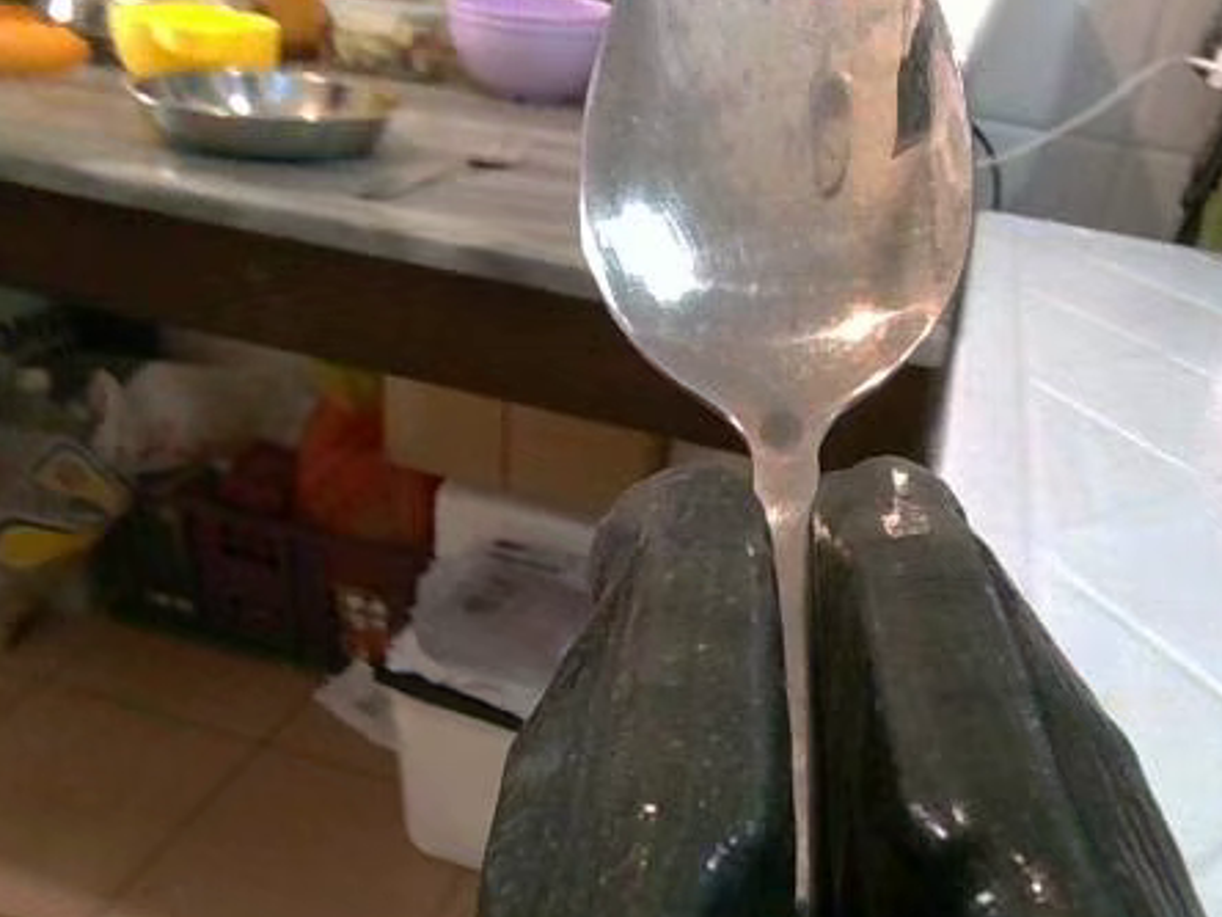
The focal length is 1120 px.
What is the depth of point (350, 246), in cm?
59.1
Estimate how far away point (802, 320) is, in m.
0.12
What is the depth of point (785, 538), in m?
0.10
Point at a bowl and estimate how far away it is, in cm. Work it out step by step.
Position in the image: (284, 125)
Edge pixels: (149, 114), (389, 114)
Span in the image = 389 - 149 = 240 px
True span ~ 13.6 cm
Depth = focal length * true span / span in the image = 1120 * 13.6 / 240 = 63.5 cm
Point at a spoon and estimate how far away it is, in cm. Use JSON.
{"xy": [780, 144], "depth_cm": 11.5}
